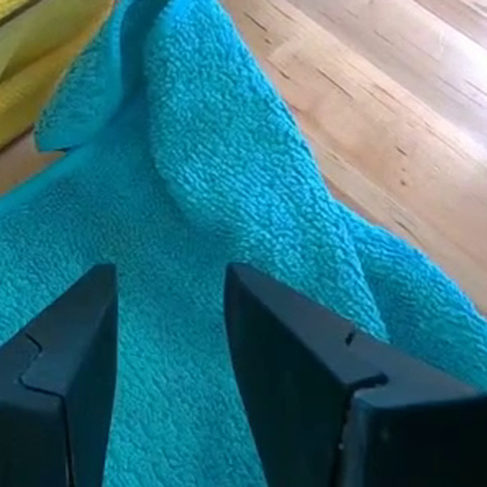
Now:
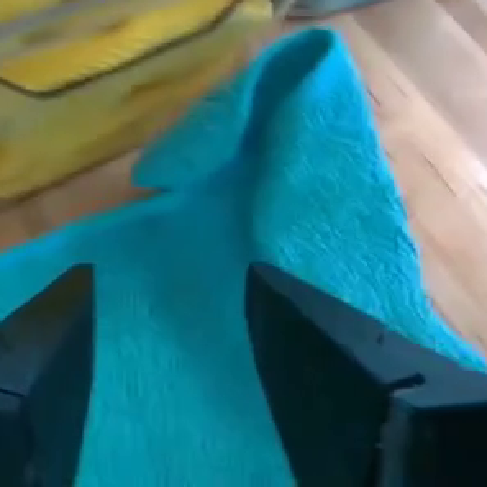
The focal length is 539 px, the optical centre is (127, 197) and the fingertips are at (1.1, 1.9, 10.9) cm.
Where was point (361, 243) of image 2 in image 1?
[257, 155]
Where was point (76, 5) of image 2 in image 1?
out of view
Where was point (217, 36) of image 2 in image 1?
out of view
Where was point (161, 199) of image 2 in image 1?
[68, 158]
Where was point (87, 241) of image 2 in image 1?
[10, 214]
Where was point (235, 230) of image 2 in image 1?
[142, 172]
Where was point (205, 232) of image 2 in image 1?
[116, 180]
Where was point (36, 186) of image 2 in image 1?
out of view
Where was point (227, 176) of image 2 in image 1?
[121, 120]
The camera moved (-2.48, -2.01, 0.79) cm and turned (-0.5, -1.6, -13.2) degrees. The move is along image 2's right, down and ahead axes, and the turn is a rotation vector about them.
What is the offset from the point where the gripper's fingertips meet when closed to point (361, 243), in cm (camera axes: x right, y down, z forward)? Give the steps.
Match in image 1: (257, 155)
Lens distortion: small
Corrected for the turn = (257, 155) rotated by (0.5, 1.6, 13.2) degrees = (280, 183)
Parallax in x = 280 - 361 = -81 px
Pixels from centre = 280 - 127 = 153 px
Depth = (focal length * move right - pixels from centre * move ahead) / parallax = (539 * (-2.48) - 153 * 0.79) / (-81) = (-1336.72 - 120.87) / (-81) = -1457.59 / (-81) = 18.0 cm
Right of the camera = (x - centre x) * depth / focal length = (361 - 127) * 18.0 / 539 = 7.8 cm
Down from the camera = (y - centre y) * depth / focal length = (243 - 197) * 18.0 / 539 = 1.5 cm
Offset = (right, down, depth) - fingertips = (7.8, 1.5, 18.0) - (1.1, 1.9, 10.9) = (6.7, -0.4, 7.1) cm
Between the fingers? no
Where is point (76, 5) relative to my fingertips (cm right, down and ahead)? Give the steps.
Match in image 1: out of view, so can't triangulate
Depth ~ 11.5 cm
Right of the camera = (x - centre x) * depth / focal length = (76 - 127) * 11.5 / 539 = -1.1 cm
Down from the camera = (y - centre y) * depth / focal length = (5 - 197) * 11.5 / 539 = -4.1 cm
Offset = (right, down, depth) - fingertips = (-1.1, -4.1, 11.5) - (1.1, 1.9, 10.9) = (-2.2, -6.0, 0.6) cm
Between the fingers? no
